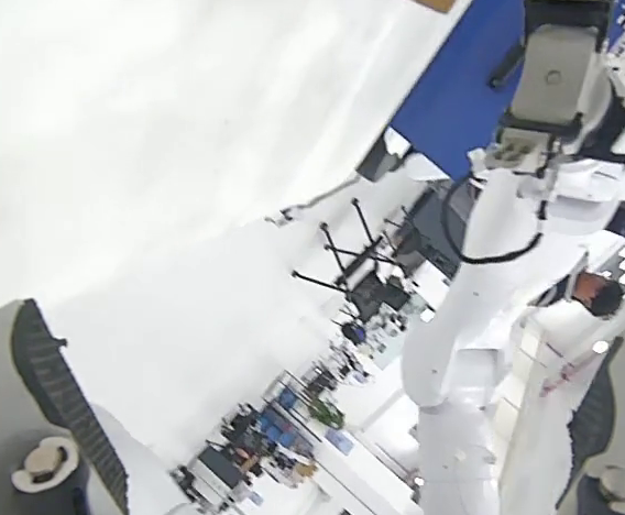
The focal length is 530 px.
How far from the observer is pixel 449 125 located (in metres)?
0.760

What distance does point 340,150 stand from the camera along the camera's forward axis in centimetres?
68.4

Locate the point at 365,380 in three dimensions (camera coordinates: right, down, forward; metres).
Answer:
(0.655, 1.500, 6.343)

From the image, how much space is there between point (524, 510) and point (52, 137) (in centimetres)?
727.0

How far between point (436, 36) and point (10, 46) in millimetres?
550

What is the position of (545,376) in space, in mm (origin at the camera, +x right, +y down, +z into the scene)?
(3207, 1626, 6972)

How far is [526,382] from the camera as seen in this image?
278.06 inches

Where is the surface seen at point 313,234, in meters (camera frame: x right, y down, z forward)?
(0.007, -0.171, 4.167)

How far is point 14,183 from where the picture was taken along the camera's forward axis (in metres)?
0.270

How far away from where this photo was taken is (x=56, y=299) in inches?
14.84

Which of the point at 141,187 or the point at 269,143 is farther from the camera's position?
the point at 269,143

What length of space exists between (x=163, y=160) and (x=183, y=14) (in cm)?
10.5

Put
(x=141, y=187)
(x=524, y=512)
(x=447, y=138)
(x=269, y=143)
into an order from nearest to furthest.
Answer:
(x=141, y=187)
(x=269, y=143)
(x=447, y=138)
(x=524, y=512)

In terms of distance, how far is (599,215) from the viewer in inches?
18.06

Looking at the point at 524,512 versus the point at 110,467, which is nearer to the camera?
the point at 110,467

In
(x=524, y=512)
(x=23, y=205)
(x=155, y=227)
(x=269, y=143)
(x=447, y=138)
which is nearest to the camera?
(x=23, y=205)

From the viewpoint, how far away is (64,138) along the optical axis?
27.8 cm

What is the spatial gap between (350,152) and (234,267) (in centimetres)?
270.1

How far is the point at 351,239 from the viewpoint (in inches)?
185.47

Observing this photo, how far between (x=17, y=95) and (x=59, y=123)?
0.033 m

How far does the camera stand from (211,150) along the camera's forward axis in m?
0.411

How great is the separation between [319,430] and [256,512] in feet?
3.865

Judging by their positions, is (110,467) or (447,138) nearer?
(110,467)
